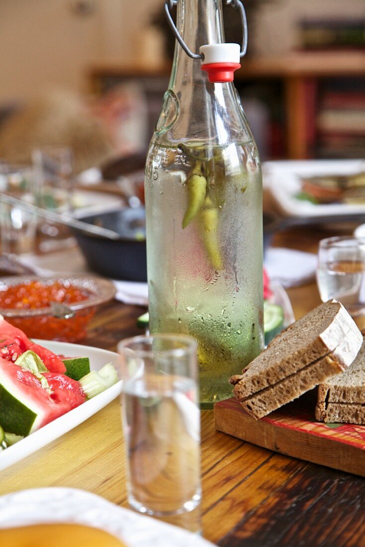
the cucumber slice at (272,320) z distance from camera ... 887 millimetres
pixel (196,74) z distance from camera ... 751 millimetres
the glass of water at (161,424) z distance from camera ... 605 millimetres
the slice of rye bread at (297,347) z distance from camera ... 683 millimetres
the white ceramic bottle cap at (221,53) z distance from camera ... 717 millimetres
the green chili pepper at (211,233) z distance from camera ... 745 millimetres
